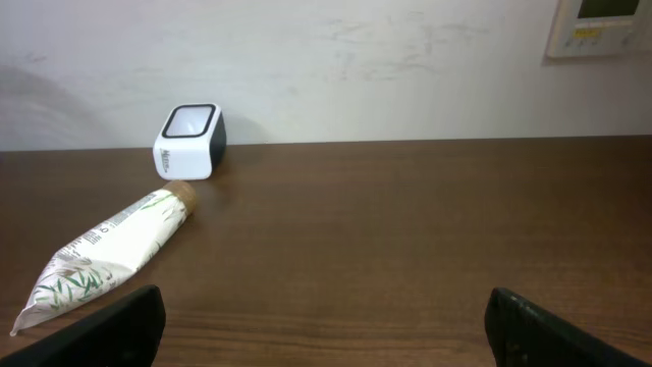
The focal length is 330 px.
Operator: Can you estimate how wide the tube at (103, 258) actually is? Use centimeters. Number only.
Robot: 6.4
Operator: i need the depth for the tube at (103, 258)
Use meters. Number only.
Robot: 0.322
